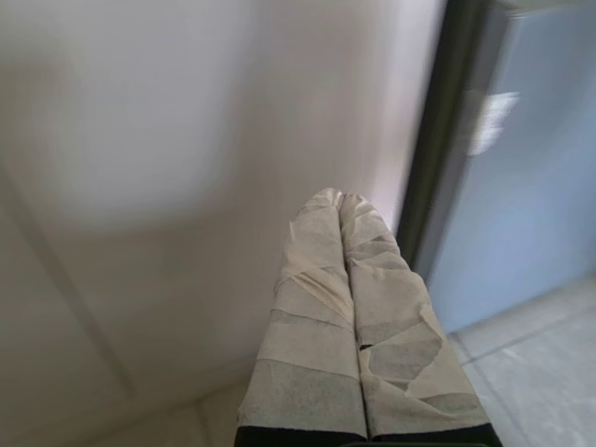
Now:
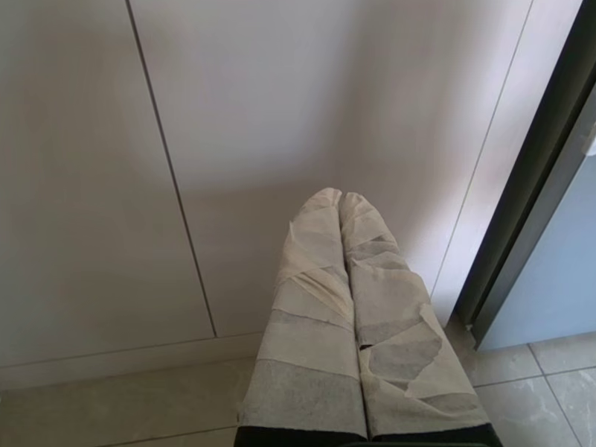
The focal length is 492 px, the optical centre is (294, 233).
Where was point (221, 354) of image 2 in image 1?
[147, 411]
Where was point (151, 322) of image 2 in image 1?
[58, 397]
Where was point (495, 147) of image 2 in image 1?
[385, 156]
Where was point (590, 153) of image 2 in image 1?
[476, 153]
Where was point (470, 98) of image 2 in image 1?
[351, 114]
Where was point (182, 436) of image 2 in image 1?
out of view
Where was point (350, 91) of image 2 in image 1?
[224, 126]
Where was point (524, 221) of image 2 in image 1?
[426, 222]
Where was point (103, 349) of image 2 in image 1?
[8, 438]
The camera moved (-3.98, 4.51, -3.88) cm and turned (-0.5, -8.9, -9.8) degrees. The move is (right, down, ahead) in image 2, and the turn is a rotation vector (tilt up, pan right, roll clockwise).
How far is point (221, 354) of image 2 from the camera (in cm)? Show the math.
Same point in image 1: (147, 411)
Lens distortion: small
Corrected for the turn = (147, 411) rotated by (0.5, 8.9, 9.8) degrees = (201, 380)
Disparity in y = 380 - 354 = 26 px
Pixels from centre = 380 - 233 = 147 px
Depth = (focal length * move down - pixels from centre * move ahead) / disparity = (492 * 4.51 - 147 * (-3.88)) / 26 = (2218.92 - (-570.36)) / 26 = 2789.28 / 26 = 107.3 cm
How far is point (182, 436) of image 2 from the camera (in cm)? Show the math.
Same point in image 1: out of view, so can't triangulate
Depth by eye: about 101.0 cm
